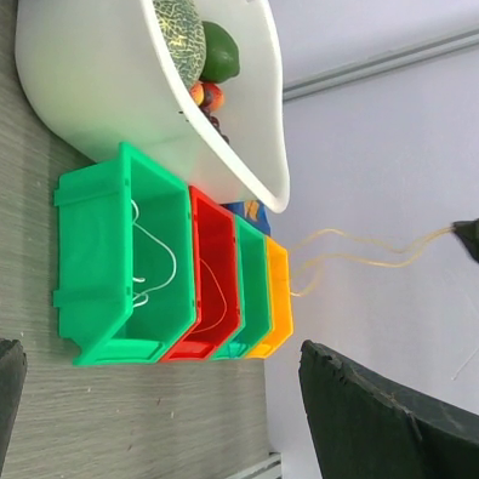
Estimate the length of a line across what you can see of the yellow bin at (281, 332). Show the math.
Real size ≈ 17.9 cm
Edge pixels: (267, 356), (285, 249)
Size in pixels = √((285 − 267)² + (356 − 249)²) = 109 px
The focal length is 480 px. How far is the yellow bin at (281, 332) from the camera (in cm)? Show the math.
Distance = focal length × real size / size in pixels = 480 × 17.9 / 109 = 78.8 cm
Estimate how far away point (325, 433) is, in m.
0.125
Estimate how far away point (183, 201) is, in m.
0.474
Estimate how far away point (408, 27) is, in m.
0.824
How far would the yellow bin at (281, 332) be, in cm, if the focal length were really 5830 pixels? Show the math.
Distance = focal length × real size / size in pixels = 5830 × 17.9 / 109 = 957.4 cm
